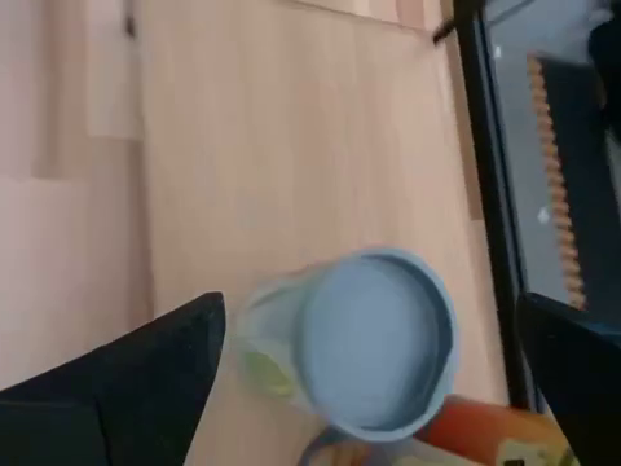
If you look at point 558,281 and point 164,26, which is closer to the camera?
point 164,26

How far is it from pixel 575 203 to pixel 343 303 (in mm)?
1944

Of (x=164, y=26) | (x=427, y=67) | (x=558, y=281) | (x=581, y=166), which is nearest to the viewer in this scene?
(x=164, y=26)

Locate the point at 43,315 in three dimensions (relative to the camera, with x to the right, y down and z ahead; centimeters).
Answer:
(-13.3, 4.1, 21.6)

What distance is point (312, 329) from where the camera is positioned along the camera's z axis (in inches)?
5.38

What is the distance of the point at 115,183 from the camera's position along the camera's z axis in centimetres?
24.0

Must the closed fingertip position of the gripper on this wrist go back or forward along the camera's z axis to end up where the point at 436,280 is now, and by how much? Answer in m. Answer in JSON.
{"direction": "forward", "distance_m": 0.047}

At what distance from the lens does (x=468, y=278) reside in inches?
11.07

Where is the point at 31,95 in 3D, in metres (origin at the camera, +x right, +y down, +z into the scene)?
(-0.148, -0.073, 0.232)

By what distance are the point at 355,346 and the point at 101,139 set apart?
188 mm

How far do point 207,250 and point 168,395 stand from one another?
135 mm

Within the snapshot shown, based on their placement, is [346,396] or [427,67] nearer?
[346,396]

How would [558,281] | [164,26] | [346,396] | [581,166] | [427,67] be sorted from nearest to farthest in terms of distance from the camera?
[346,396]
[164,26]
[427,67]
[558,281]
[581,166]

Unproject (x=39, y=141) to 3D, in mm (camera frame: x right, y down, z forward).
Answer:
(-142, -48, 229)

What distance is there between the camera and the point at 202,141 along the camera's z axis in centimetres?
21.8

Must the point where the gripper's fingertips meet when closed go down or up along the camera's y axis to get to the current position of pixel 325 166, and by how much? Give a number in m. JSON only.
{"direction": "up", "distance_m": 0.058}

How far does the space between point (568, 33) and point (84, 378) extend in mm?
2496

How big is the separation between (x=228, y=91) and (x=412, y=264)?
0.462ft

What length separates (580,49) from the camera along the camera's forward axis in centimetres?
196.6

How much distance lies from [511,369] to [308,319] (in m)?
0.264

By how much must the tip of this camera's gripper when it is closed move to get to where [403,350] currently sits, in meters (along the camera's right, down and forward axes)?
(0.016, 0.023, 0.043)

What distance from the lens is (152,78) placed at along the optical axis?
0.214m

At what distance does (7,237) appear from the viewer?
216 millimetres

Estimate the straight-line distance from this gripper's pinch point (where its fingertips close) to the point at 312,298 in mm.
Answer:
37

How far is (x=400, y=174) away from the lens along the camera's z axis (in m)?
0.267

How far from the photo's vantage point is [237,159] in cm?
22.4

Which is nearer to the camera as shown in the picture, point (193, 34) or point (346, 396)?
point (346, 396)
